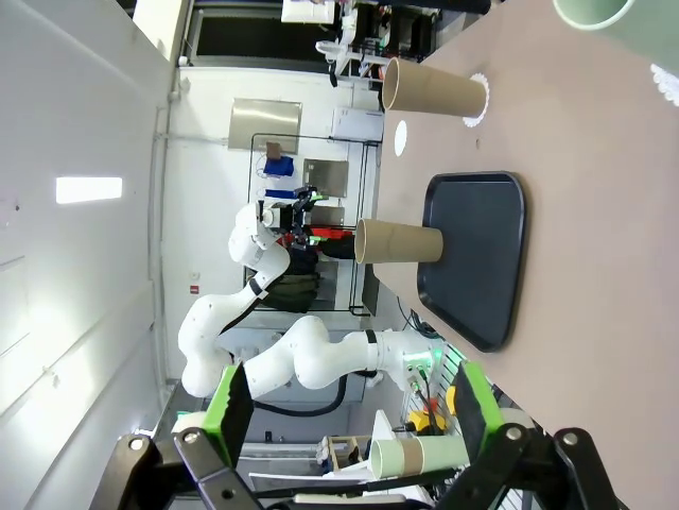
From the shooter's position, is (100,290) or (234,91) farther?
(234,91)

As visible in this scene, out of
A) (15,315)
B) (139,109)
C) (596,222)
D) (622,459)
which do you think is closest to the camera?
(622,459)

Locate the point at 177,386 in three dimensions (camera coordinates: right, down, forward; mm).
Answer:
(-2157, 1551, 4551)

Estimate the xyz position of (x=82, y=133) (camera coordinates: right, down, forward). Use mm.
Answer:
(-1852, -955, 2170)

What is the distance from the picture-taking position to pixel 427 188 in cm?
76.6

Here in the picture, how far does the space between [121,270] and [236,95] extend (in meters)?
2.33

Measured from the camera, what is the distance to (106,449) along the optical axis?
2.61 m

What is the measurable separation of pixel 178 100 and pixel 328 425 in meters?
4.62

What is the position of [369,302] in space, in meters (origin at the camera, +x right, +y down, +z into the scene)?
(0.318, 0.402, 4.435)

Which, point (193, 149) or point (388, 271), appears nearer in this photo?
point (388, 271)

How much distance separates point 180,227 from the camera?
4177 mm

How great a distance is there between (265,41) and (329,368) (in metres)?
4.34

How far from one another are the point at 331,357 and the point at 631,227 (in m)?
0.80

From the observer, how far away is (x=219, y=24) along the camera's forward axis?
12.723 feet

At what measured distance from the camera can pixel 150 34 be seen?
316.5cm

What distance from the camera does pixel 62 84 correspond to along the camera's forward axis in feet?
5.78

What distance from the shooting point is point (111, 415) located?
2814mm

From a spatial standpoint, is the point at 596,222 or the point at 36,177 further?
the point at 36,177

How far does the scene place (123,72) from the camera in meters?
2.60

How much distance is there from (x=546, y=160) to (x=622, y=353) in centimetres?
25.2

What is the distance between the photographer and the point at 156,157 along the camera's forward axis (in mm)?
3714

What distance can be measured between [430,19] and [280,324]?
345.3 centimetres

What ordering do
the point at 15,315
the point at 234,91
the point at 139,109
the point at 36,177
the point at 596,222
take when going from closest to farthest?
the point at 596,222
the point at 15,315
the point at 36,177
the point at 139,109
the point at 234,91
